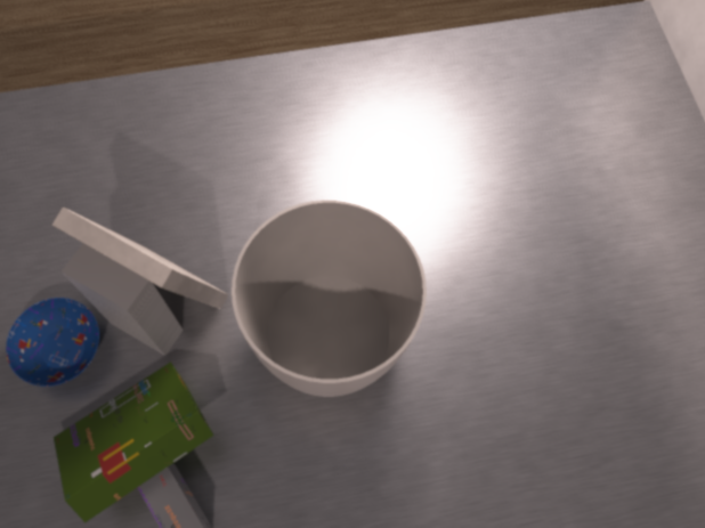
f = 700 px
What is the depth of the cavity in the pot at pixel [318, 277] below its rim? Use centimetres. 19
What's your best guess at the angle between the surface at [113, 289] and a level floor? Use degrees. 0
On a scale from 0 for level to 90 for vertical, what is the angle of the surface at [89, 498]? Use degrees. 49
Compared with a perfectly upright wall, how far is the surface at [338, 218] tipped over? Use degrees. 3
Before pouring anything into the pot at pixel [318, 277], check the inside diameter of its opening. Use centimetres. 22
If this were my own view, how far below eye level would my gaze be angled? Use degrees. 68
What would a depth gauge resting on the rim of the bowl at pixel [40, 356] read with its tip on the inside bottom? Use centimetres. 4
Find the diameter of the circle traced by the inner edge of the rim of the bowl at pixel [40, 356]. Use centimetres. 12
